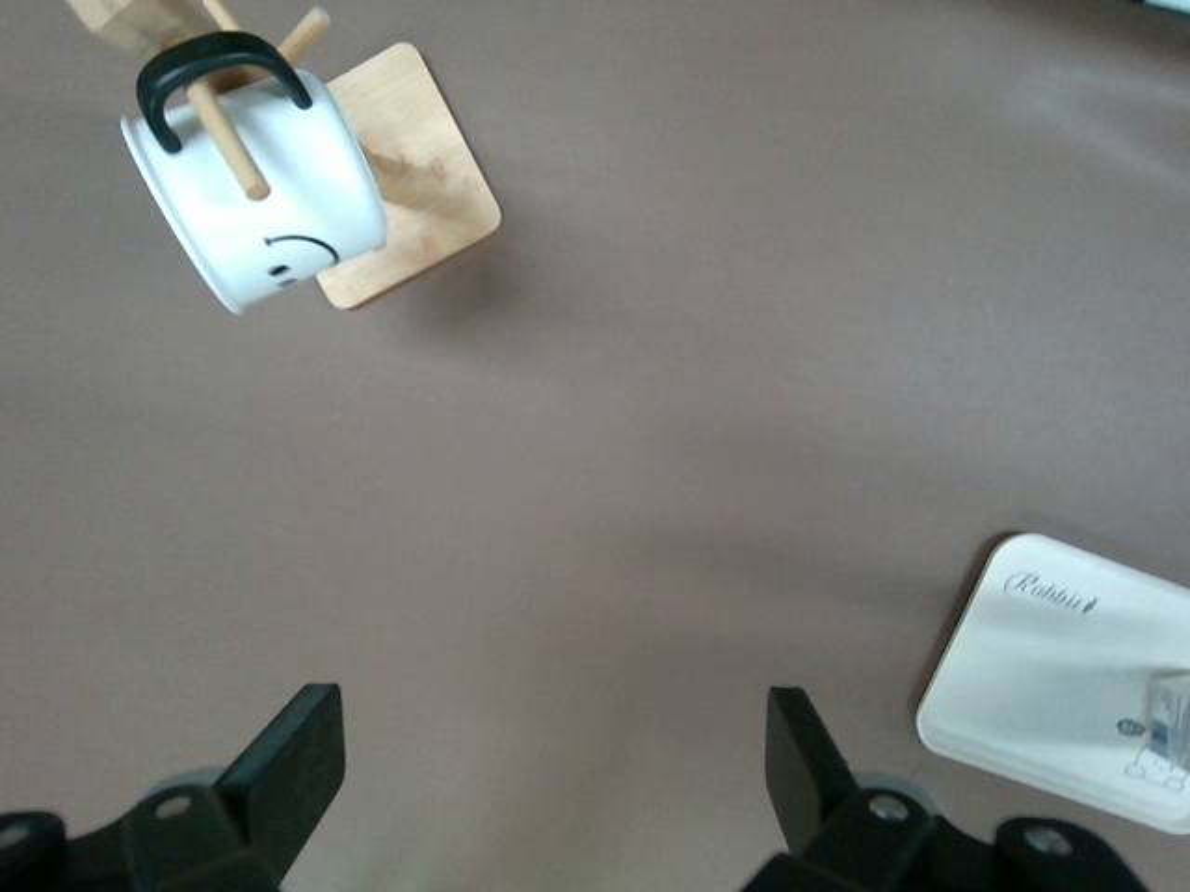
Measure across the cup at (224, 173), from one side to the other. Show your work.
Physical size: about 8.6 cm
Edge pixels: (159, 206), (340, 115)
Size in pixels = sqrt((340 - 159)^2 + (206 - 115)^2) = 203 px
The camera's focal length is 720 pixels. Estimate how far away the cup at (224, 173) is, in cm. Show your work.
Distance = focal length * physical size / size in pixels = 720 * 8.6 / 203 = 30.5 cm
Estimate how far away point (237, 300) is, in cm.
34.1
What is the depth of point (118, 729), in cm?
66.4
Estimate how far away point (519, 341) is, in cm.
61.3
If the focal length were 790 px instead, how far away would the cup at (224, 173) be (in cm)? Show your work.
Distance = focal length * physical size / size in pixels = 790 * 8.6 / 203 = 33.5 cm
